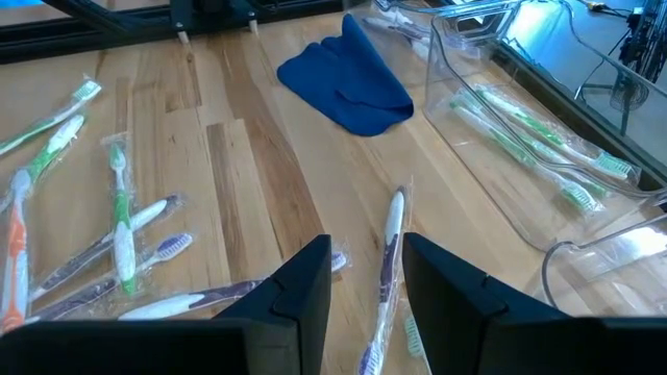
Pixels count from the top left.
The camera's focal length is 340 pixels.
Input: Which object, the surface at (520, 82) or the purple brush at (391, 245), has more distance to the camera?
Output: the surface at (520, 82)
